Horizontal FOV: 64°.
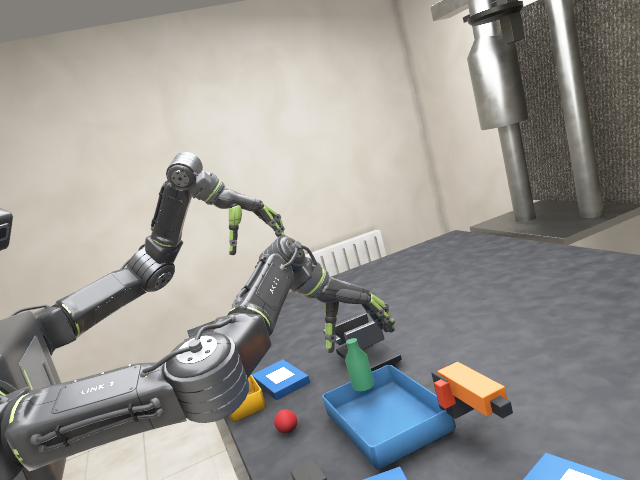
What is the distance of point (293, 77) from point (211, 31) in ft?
1.83

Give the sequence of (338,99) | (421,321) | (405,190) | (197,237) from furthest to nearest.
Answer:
(405,190)
(338,99)
(197,237)
(421,321)

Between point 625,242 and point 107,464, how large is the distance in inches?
109.50

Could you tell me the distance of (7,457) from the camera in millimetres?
596

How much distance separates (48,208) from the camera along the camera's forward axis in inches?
109.78

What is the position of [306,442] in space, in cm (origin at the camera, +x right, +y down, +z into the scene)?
(-2.5, 37.7, 94.5)

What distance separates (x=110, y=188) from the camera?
9.484ft

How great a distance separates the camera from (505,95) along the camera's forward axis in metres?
1.89

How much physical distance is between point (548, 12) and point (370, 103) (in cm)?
174.8

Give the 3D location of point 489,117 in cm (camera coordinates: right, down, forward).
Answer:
(64.7, -46.8, 193.9)

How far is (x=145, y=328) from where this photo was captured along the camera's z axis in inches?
119.60

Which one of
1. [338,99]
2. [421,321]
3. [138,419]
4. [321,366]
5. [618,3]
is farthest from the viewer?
[338,99]

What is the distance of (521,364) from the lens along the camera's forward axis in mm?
1009

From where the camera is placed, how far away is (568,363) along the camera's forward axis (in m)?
0.97

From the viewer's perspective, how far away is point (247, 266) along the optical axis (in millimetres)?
3225

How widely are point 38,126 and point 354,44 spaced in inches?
77.20

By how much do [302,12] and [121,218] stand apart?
1.69 m

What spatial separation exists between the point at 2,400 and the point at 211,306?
8.447 feet

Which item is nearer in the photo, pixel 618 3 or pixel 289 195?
pixel 618 3

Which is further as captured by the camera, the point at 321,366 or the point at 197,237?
the point at 197,237

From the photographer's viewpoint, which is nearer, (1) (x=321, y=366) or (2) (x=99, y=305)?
(2) (x=99, y=305)

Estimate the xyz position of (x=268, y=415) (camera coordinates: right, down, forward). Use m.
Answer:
(-0.109, 0.372, 1.076)

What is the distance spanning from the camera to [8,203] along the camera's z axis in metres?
2.72
